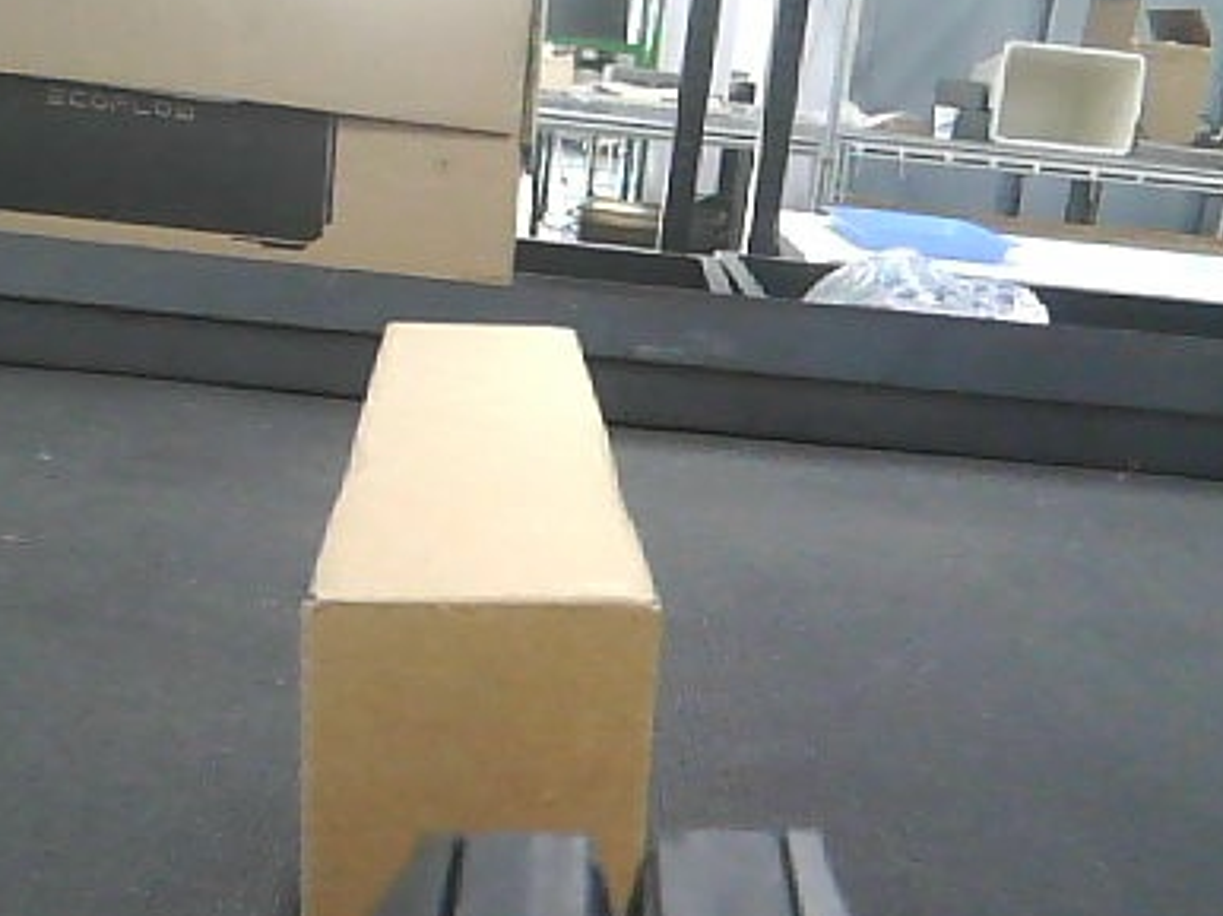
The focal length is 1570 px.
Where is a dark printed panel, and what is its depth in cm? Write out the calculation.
Location: (115, 153)
Edge pixels: (108, 220), (122, 91)
Apparent size = √((122 - 108)² + (220 - 91)²) = 130 px
True size ≈ 7.6 cm
Distance = focal length · true size / apparent size = 1570 · 7.6 / 130 = 91.8 cm
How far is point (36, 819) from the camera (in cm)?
44.6
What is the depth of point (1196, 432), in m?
0.989
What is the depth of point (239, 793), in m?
0.470
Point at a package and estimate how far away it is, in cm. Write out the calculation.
Location: (476, 625)
Edge pixels: (302, 659), (656, 663)
Apparent size = √((656 - 302)² + (663 - 659)²) = 354 px
True size ≈ 5.2 cm
Distance = focal length · true size / apparent size = 1570 · 5.2 / 354 = 23.1 cm
